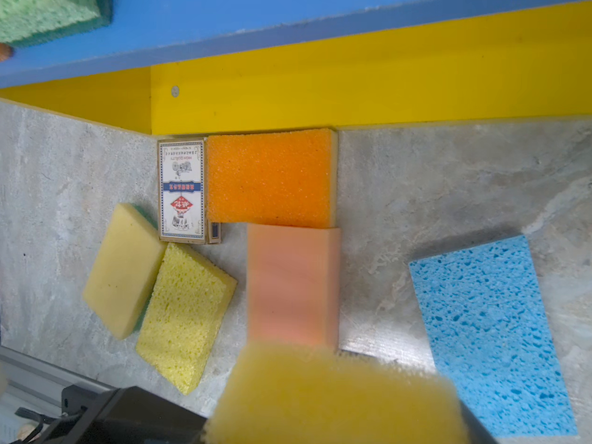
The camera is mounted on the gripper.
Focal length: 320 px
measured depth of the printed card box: 11.3 in
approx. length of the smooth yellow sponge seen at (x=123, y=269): 4.7 in
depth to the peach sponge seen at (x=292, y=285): 9.5 in
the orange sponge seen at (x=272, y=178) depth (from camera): 9.9 in
